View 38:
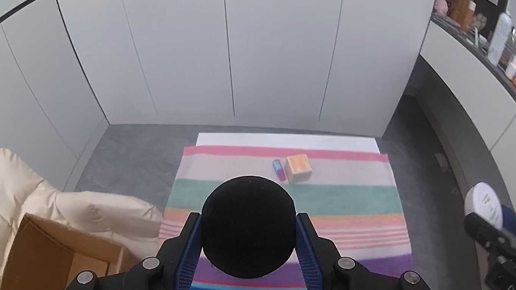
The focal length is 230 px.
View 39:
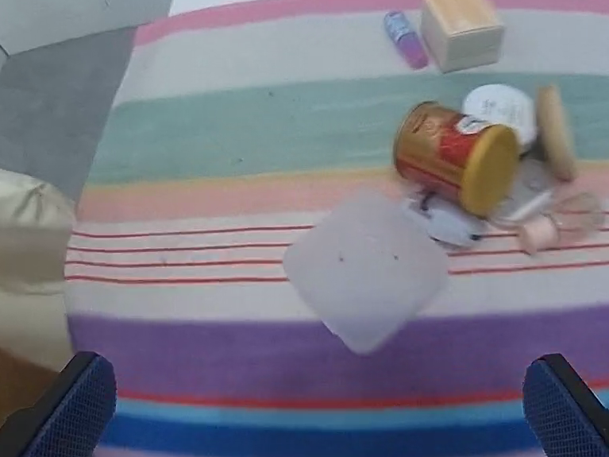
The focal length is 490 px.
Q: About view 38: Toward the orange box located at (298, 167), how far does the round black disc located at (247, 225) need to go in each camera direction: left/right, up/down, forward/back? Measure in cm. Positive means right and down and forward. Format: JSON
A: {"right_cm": 12.2, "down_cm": -1.7, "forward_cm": 42.5}
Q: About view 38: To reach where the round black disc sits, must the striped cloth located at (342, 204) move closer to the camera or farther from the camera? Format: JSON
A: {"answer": "closer"}
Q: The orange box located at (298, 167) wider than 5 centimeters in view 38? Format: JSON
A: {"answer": true}
